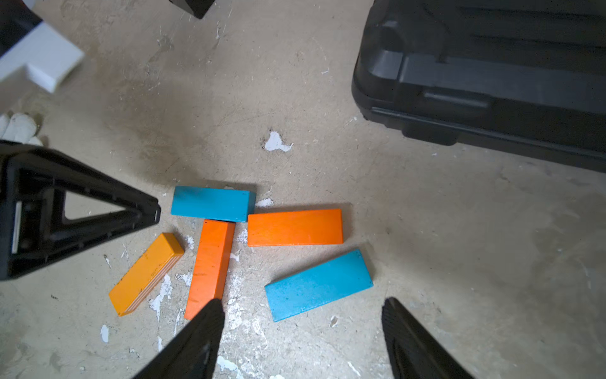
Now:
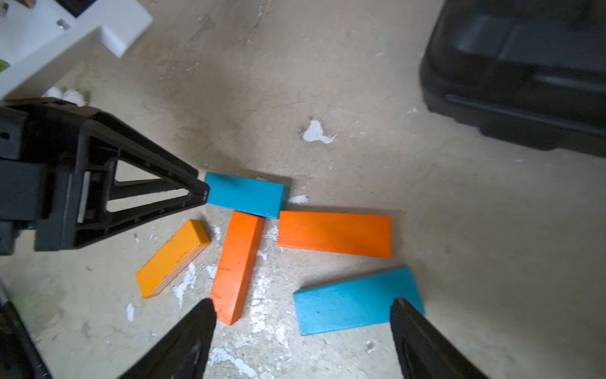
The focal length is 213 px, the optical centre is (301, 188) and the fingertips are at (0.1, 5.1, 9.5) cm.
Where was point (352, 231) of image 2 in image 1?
[312, 225]
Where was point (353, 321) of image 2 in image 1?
[316, 301]
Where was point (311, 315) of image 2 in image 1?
[282, 302]
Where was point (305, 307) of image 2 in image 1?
[276, 296]
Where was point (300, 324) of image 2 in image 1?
[272, 312]
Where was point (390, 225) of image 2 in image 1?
[342, 216]
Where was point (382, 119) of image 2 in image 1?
[330, 127]
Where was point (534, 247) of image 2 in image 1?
[449, 221]
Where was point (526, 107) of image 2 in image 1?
[426, 115]
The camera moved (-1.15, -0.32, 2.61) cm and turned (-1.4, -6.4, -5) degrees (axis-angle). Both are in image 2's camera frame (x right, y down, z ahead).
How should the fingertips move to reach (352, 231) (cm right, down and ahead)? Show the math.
Match in image 1: (312, 225)
Lens distortion: small
Without the rotation = (312, 225) rotated by (1.4, 6.4, 5) degrees = (333, 222)
Parallax in x = 333 - 352 = -19 px
Pixels from centre = 333 - 301 = 32 px
Depth = (focal length · move right - pixels from centre · move ahead) / parallax = (213 · (-1.15) - 32 · 2.61) / (-19) = (-244.95 - 83.52) / (-19) = -328.47 / (-19) = 17.3 cm
Right of the camera ≈ 4.2 cm
Down from the camera ≈ 3.3 cm
From the fingertips = (right, down, depth) - fingertips = (4.2, 3.3, 17.3) - (0.1, 5.1, 9.5) = (4.1, -1.8, 7.8) cm
Would the fingertips close on that exact spot? no
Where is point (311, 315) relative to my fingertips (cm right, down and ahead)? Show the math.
Match in image 1: (282, 302)
Lens distortion: small
Without the rotation = (282, 302) rotated by (1.4, 6.4, 5) degrees = (296, 294)
Parallax in y = 294 - 315 = -21 px
Pixels from centre = 294 - 188 = 106 px
Depth = (focal length · move down - pixels from centre · move ahead) / parallax = (213 · (-0.32) - 106 · 2.61) / (-21) = (-68.16 - 276.66) / (-21) = -344.82 / (-21) = 16.4 cm
Right of the camera ≈ 0.8 cm
Down from the camera ≈ 9.1 cm
From the fingertips = (right, down, depth) - fingertips = (0.8, 9.1, 16.4) - (0.1, 5.1, 9.5) = (0.7, 4.0, 6.9) cm
Would the fingertips close on that exact spot? no
